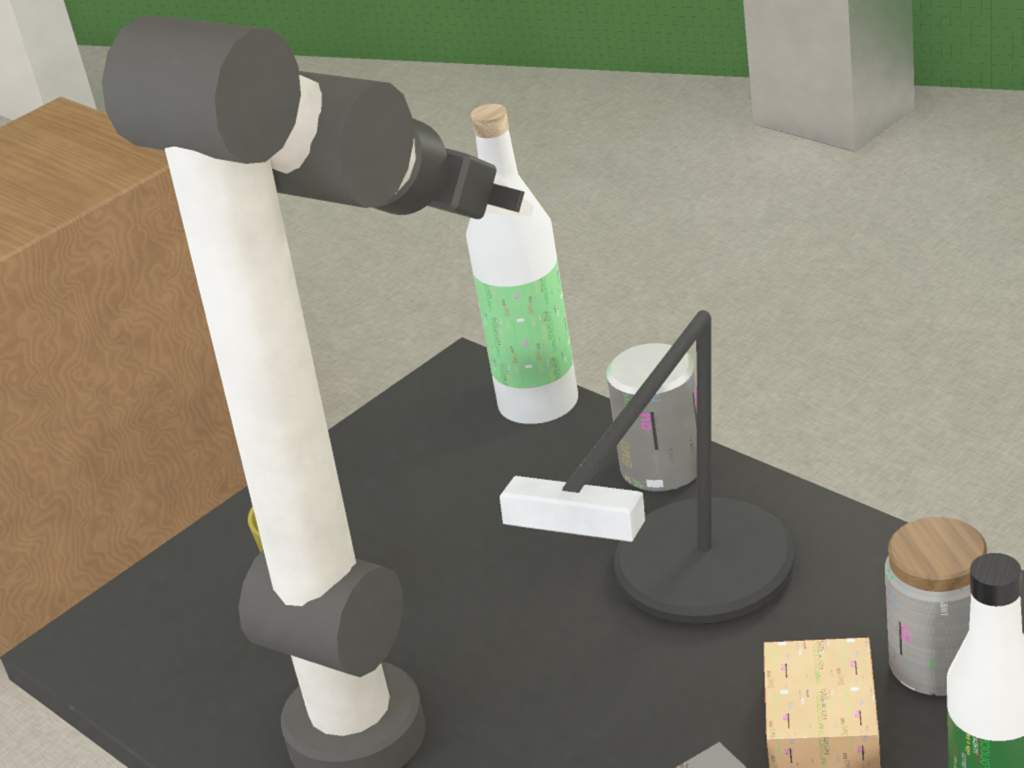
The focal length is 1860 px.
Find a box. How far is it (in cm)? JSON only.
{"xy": [821, 704], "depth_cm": 132.1}
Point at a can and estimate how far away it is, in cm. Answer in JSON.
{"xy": [662, 423], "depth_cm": 155.6}
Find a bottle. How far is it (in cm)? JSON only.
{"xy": [989, 672], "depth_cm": 114.5}
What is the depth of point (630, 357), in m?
1.58
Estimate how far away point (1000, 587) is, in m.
1.11
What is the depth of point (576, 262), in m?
3.49
